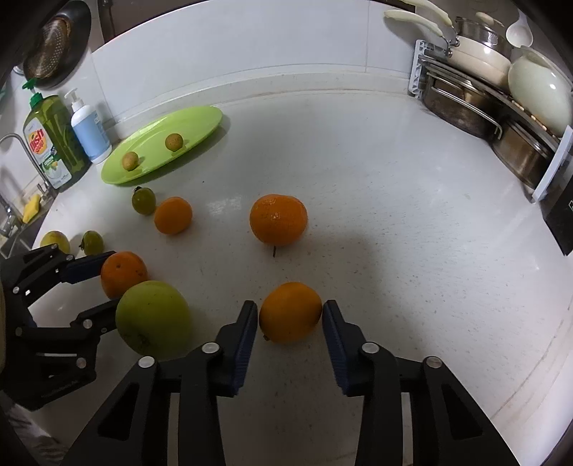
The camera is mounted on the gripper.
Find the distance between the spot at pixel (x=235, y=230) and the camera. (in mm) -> 180
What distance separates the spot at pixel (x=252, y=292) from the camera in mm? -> 148
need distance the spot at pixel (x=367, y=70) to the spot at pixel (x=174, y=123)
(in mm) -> 430
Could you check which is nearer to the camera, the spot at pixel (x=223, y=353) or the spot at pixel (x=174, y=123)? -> spot at pixel (x=223, y=353)
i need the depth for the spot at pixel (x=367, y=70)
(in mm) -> 363
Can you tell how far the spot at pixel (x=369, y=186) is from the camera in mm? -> 203
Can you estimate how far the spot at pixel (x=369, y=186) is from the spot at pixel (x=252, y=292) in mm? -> 148
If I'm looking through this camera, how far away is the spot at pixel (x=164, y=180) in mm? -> 232
